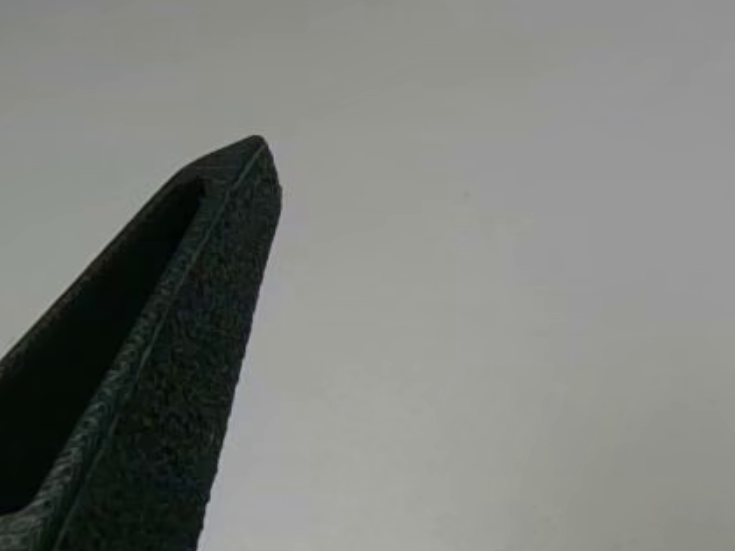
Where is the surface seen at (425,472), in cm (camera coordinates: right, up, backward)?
(1.4, -4.4, -26.1)

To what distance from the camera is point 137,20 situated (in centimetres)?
44.1

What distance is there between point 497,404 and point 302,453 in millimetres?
46

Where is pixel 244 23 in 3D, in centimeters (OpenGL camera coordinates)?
(-4.2, 9.1, -42.3)

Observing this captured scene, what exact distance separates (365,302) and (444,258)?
2.4 centimetres

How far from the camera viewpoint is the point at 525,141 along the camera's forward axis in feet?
1.112

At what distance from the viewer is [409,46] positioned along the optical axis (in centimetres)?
39.2

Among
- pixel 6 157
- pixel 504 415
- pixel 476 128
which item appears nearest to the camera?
pixel 504 415

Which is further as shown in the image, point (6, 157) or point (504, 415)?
point (6, 157)

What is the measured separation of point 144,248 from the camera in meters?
0.108

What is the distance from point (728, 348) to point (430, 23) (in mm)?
183

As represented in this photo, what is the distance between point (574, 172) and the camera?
0.324 metres

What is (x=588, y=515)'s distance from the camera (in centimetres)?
24.2

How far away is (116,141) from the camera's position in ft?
1.263

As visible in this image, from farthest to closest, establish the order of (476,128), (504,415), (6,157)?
(6,157) > (476,128) > (504,415)

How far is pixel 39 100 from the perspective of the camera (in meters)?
0.411

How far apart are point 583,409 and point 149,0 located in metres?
0.266

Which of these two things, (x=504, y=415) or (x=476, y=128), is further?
(x=476, y=128)

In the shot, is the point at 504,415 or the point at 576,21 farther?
the point at 576,21

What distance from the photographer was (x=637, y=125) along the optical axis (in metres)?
0.333

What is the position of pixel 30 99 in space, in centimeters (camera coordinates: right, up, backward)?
(-11.0, 6.0, -41.4)

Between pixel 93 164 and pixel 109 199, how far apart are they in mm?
21

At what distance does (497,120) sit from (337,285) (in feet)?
0.260
